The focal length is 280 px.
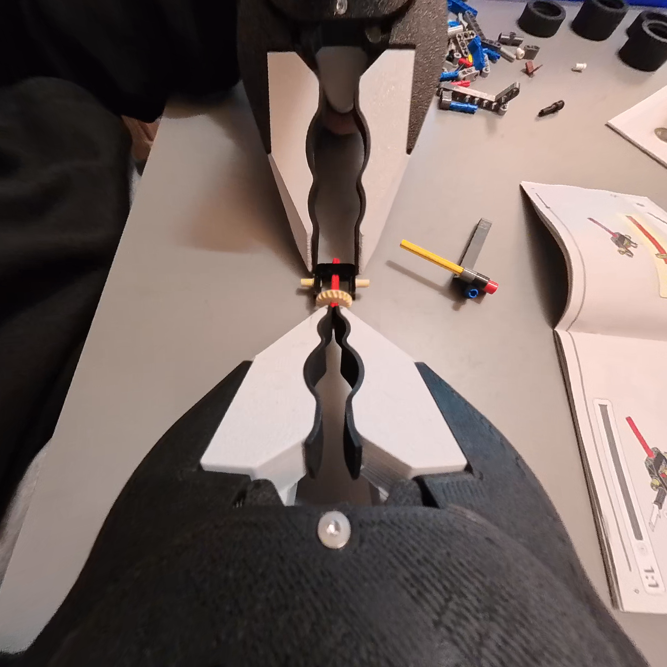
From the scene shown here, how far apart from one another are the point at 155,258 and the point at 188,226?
3.0 centimetres

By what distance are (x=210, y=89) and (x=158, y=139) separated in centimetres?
6.3

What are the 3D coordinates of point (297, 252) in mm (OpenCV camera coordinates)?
(-24, -53, 184)

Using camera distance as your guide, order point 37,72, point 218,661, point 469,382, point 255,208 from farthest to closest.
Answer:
point 37,72 > point 255,208 > point 469,382 > point 218,661

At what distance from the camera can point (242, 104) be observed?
0.232 meters

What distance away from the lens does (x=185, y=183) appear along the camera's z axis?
0.197 meters

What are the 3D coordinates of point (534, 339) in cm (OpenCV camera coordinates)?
(12.5, 0.4, 17.4)

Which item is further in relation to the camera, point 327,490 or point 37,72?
point 37,72

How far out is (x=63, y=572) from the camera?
0.389 feet

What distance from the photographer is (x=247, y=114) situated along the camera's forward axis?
8.97 inches

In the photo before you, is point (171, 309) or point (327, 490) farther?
point (171, 309)

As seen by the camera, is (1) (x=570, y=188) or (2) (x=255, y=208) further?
(1) (x=570, y=188)

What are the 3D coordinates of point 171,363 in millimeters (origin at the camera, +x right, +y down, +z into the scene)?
(-88, 16, 153)

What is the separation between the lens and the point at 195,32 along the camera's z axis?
7.67 inches

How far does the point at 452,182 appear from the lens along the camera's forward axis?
217mm

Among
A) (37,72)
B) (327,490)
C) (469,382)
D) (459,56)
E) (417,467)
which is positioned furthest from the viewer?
(459,56)

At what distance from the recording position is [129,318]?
16.0 centimetres

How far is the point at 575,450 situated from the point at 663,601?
2.62 inches

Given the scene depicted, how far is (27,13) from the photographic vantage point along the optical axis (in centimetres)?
19.3

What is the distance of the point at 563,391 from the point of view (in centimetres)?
16.3

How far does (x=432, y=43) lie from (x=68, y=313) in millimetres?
236

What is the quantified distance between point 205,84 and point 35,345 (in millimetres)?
223

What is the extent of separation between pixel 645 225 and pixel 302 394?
10.51 inches
